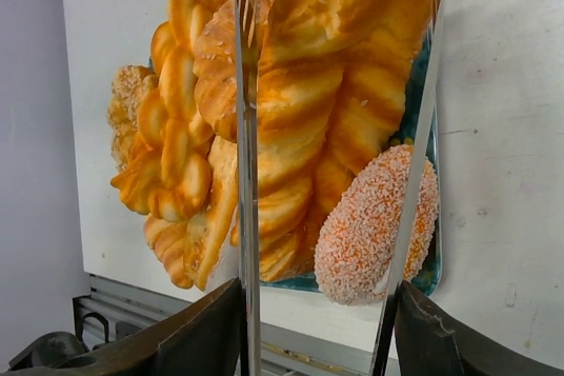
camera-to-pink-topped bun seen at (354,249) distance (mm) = 233
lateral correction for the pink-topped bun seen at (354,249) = right
